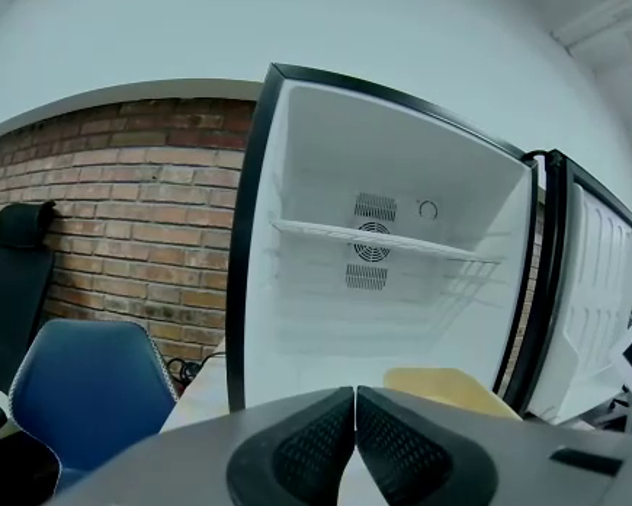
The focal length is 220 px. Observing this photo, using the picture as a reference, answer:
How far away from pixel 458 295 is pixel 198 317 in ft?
2.38

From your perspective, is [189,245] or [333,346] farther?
[189,245]

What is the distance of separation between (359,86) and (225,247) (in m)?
0.56

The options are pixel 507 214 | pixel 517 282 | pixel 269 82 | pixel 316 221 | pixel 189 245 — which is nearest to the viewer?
pixel 269 82

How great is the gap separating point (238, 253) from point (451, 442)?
0.23 m

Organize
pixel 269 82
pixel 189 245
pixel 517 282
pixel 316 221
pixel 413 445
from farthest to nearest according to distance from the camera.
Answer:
pixel 189 245 > pixel 316 221 > pixel 517 282 > pixel 269 82 > pixel 413 445

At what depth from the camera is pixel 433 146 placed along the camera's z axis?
0.29 meters

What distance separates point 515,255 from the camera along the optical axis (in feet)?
0.87

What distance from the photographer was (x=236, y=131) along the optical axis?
2.112ft

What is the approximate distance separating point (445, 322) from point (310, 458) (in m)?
0.46

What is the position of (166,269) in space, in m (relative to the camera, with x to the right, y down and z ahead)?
(-0.470, 0.043, 0.637)

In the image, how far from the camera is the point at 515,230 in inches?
10.59

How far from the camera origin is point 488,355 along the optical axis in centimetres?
27.8

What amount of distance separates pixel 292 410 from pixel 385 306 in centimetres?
42.3

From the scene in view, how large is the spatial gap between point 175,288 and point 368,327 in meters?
0.59

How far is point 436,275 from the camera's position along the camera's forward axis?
1.512 ft

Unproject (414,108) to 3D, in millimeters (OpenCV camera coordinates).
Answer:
(116, -185, 234)

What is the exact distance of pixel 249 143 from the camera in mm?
227

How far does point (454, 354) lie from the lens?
36.3 centimetres

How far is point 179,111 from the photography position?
2.051 ft

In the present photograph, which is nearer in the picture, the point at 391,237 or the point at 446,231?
the point at 391,237

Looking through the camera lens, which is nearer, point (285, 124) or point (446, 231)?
point (285, 124)

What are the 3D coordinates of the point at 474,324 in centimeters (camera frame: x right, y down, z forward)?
(29.1, 13.0, 32.7)
